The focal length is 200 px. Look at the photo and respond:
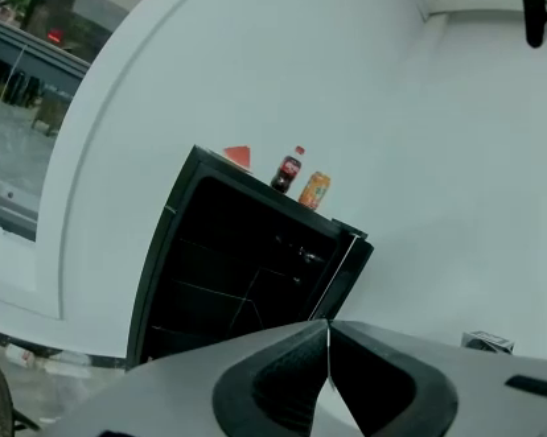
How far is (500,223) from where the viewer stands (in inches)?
15.16

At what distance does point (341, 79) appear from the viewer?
67.1 cm

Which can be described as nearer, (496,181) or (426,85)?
(496,181)

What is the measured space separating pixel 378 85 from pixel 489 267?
90.4 centimetres

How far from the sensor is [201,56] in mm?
483

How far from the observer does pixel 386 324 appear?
1.912ft

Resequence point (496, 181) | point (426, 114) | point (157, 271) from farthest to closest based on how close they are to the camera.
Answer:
point (426, 114)
point (496, 181)
point (157, 271)

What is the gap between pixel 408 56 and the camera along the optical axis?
31.08 inches

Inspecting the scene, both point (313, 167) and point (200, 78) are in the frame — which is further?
point (313, 167)

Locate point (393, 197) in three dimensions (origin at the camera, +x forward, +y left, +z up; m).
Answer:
(0.718, -0.486, 0.093)

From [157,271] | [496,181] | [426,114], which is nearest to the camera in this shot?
[157,271]

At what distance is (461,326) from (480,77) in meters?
1.14

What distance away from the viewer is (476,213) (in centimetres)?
45.7

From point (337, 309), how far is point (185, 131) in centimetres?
60.9

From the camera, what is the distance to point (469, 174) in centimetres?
50.1

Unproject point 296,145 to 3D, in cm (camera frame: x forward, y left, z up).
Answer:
(66.2, -7.3, 25.0)

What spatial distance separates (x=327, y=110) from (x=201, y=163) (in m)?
0.57

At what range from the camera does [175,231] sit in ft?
1.07

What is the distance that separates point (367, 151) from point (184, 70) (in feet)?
2.51

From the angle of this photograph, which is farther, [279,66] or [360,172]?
[360,172]

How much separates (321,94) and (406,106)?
0.52m

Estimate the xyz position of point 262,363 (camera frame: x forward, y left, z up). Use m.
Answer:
(0.064, 0.006, -0.053)

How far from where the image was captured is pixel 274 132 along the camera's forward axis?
621 mm
